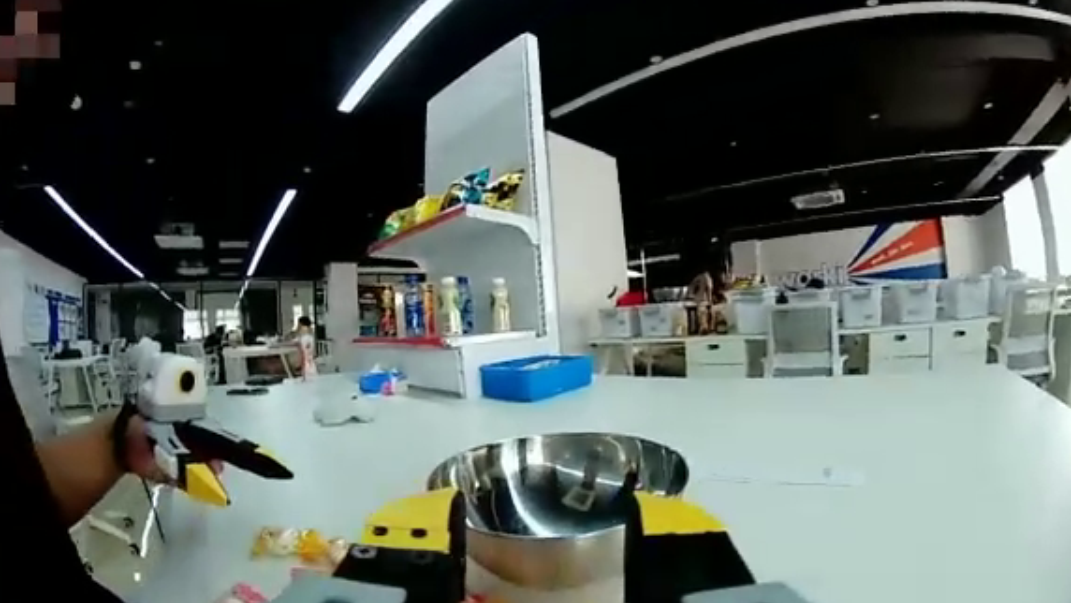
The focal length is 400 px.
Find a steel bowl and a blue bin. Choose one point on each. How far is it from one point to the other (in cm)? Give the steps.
Steel bowl: pixel (545, 495), depth ~ 33.0 cm
Blue bin: pixel (523, 379), depth ~ 95.7 cm
Gap in the image plane ~ 5.1 cm
Depth gap = 95.7 - 33.0 = 62.7 cm
Distance = sqrt(gap in the image plane**2 + depth gap**2) = sqrt(5.1**2 + 62.7**2) = 62.9 cm
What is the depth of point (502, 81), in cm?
140.5
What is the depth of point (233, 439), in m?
0.294
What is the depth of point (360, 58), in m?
2.173
